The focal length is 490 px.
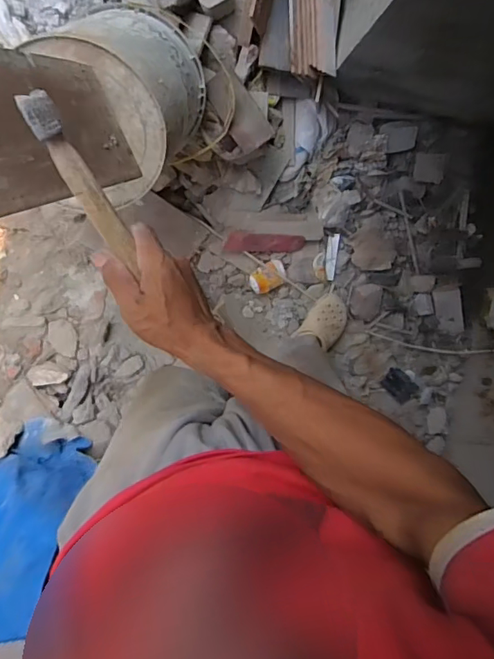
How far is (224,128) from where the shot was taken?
108.6cm

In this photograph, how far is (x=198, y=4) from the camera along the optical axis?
3.357 ft

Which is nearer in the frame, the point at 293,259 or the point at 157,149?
the point at 157,149

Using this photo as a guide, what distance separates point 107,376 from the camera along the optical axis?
140.1 cm

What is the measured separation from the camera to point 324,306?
55.85 inches

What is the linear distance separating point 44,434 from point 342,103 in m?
1.18

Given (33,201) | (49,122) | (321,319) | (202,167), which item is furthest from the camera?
(321,319)

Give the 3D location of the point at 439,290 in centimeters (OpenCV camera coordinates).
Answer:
(61.7, -12.8, 154.0)

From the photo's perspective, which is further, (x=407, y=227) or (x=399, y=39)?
(x=407, y=227)

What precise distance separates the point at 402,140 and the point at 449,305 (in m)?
0.54

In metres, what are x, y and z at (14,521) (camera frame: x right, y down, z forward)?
(-0.473, 0.386, 1.075)

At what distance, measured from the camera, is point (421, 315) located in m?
1.54

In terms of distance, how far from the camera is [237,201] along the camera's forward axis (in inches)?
50.55

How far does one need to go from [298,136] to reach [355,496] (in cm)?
106.5

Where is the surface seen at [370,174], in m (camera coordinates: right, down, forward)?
(0.359, -0.448, 1.361)

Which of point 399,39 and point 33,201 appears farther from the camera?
point 399,39

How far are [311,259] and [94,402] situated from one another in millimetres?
725

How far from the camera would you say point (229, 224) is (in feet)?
4.30

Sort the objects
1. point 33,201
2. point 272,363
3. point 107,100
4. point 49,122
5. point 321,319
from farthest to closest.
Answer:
point 321,319 > point 107,100 > point 33,201 > point 272,363 > point 49,122

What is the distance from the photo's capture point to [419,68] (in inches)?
37.58

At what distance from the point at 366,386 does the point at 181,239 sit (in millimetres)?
734

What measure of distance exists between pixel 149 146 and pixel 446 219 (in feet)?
3.46

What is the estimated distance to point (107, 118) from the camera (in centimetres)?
68.9
